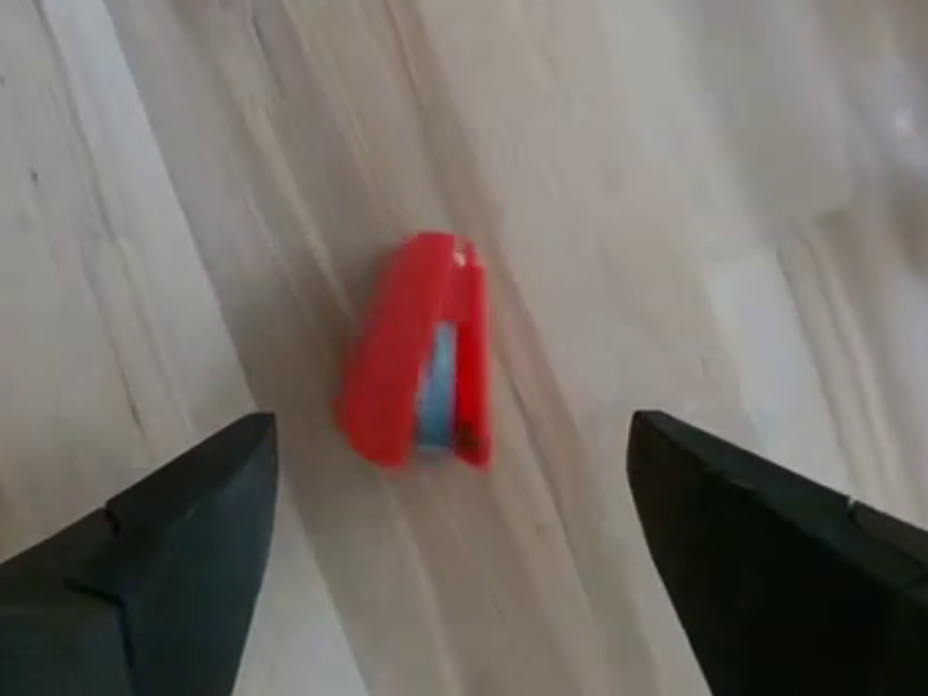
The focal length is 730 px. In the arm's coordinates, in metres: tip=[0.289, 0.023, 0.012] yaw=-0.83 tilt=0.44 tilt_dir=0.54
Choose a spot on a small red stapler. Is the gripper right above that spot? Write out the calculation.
Small red stapler: at (419, 379)
Going straight down, the gripper lands at: (453, 433)
Error right in the picture ≈ -0.006 m
Error up in the picture ≈ 0.010 m
Picture right, in the arm's axes = (cos(yaw), sin(yaw)) = (cos(-0.83), sin(-0.83)) = (0.675, -0.738)
Picture up, in the arm's axes = (-sin(yaw), cos(yaw)) = (0.738, 0.675)
Move = error right · picture right + error up · picture up = -0.006 · (0.675, -0.738) + 0.010 · (0.738, 0.675) = (0.003, 0.011) m
Target = tip + move = (0.289, 0.023) + (0.003, 0.011) = (0.292, 0.034) m
Length of the move = √(0.003² + 0.011²) = 0.011 m
Lined up (within 0.02 m)? 0.011 < 0.02, so yes
